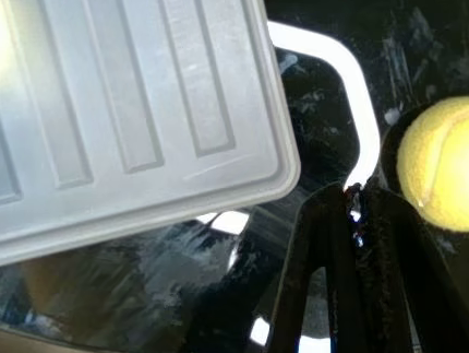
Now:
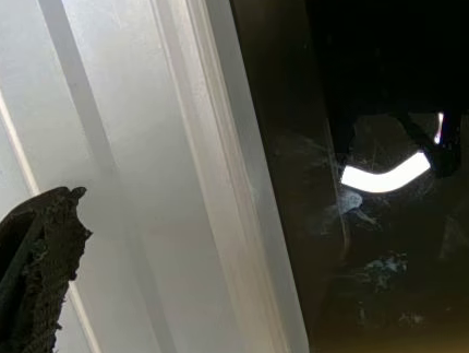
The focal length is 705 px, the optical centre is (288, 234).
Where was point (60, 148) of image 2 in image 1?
out of view
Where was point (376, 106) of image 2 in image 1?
[304, 10]
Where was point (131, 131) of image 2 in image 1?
out of view
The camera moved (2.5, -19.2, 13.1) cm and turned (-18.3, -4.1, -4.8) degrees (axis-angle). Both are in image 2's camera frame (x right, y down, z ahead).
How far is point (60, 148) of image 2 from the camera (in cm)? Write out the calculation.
Match in image 1: out of view, so can't triangulate
Depth ≈ 12.7 cm
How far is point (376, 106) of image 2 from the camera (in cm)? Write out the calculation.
Match in image 1: (304, 10)
Lens distortion: small
Without the rotation = (304, 10) rotated by (18.3, 4.1, 4.8) degrees = (395, -274)
Shift in y = -274 - 106 = -380 px
Pixels from centre = -274 - 234 = -508 px
Depth = (focal length · move down - pixels from centre · move ahead) / shift = (705 · (-19.2) - (-508) · 13.1) / (-380) = (-13536 - (-6654.8)) / (-380) = -6881.2 / (-380) = 18.1 cm
